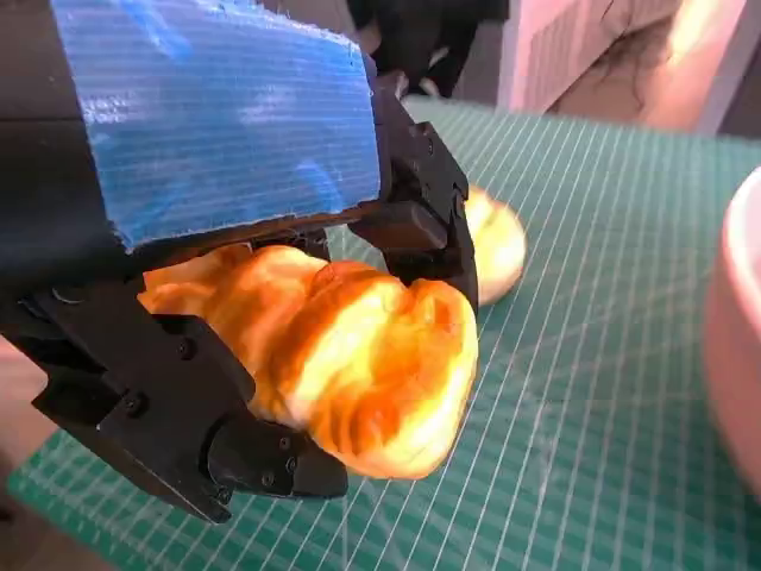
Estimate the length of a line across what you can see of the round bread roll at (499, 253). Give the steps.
Actual span ≈ 5.2 cm
Opposite edges: (491, 198), (506, 292)
Span in pixels = sqrt((506 - 491)^2 + (292 - 198)^2) = 95 px
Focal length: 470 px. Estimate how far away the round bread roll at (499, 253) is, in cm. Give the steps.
Depth = focal length * actual span / span in pixels = 470 * 5.2 / 95 = 25.7 cm
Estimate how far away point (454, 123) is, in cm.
42.4
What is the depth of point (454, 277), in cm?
14.2
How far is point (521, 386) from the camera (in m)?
0.222
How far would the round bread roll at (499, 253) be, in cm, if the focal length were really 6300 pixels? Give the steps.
Depth = focal length * actual span / span in pixels = 6300 * 5.2 / 95 = 344.8 cm
